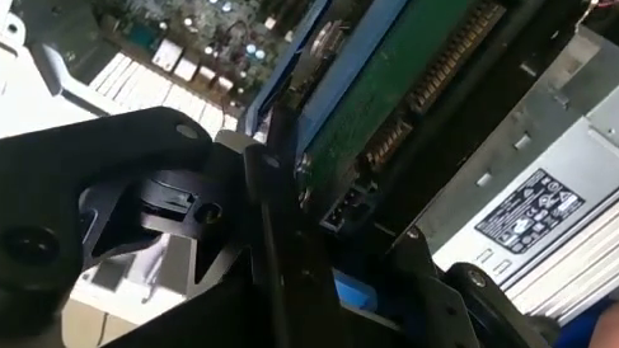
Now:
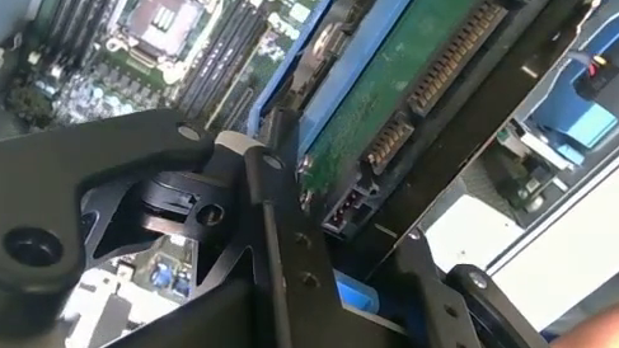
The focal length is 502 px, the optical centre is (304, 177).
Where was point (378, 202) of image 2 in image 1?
moved
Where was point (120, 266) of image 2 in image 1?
hidden
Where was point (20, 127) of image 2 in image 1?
[94, 16]
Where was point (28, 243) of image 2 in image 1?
on the gripper
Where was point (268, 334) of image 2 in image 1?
on the gripper
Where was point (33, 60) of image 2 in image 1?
out of view
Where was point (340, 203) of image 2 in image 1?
moved
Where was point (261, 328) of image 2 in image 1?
on the gripper
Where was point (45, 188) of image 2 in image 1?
on the gripper
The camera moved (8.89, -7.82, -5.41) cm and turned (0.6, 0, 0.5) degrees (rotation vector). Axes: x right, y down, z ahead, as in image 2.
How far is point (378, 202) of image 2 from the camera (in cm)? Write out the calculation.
Same point in image 1: it moved, so can't triangulate
Estimated depth ≈ 10.8 cm
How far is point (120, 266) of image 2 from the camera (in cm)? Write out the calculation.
Same point in image 1: hidden, so can't triangulate
Estimated depth ≈ 40.5 cm
